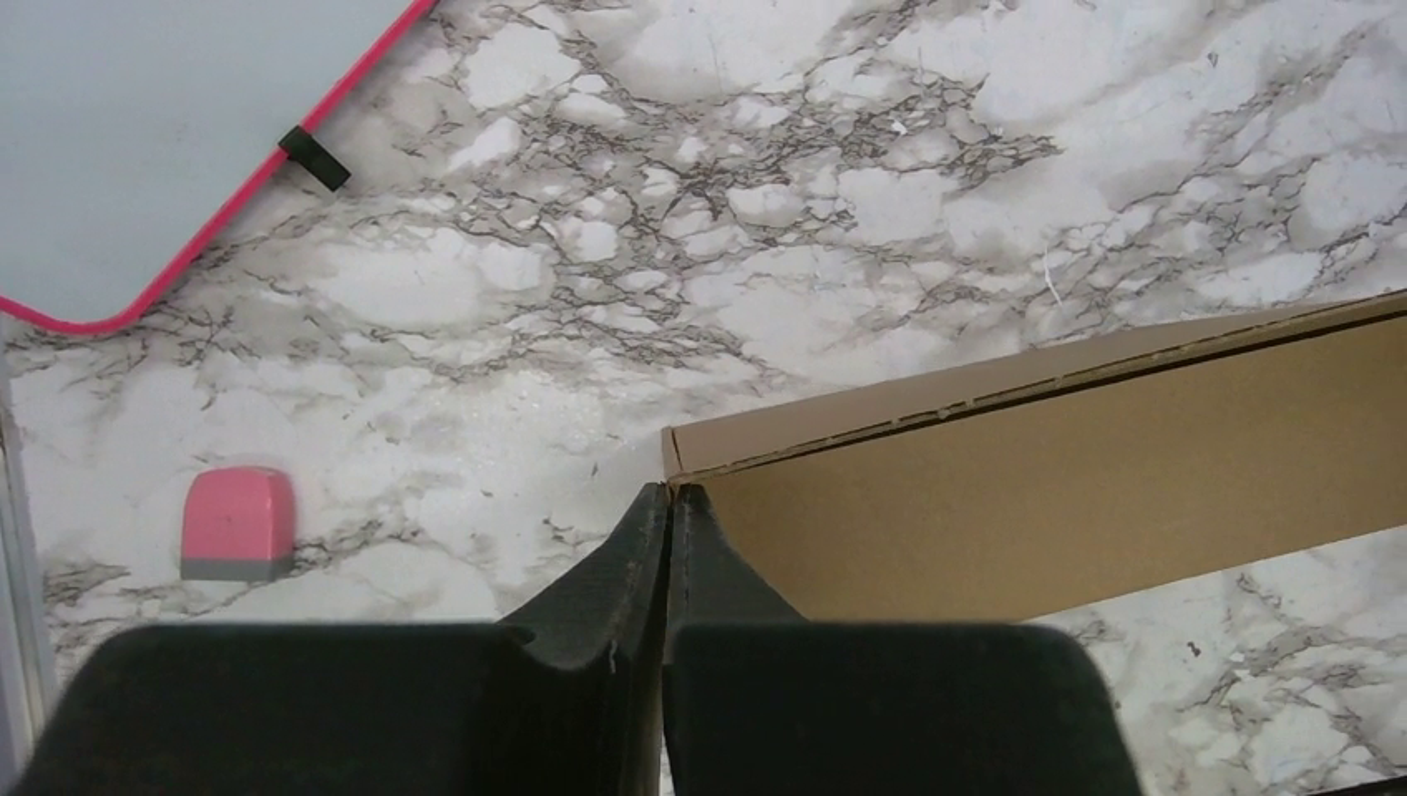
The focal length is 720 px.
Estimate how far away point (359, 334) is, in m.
0.359
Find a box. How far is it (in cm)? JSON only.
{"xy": [1037, 481], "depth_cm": 19.5}
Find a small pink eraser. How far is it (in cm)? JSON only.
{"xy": [236, 529], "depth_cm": 33.5}
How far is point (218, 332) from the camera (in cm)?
35.4
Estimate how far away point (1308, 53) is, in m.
0.400
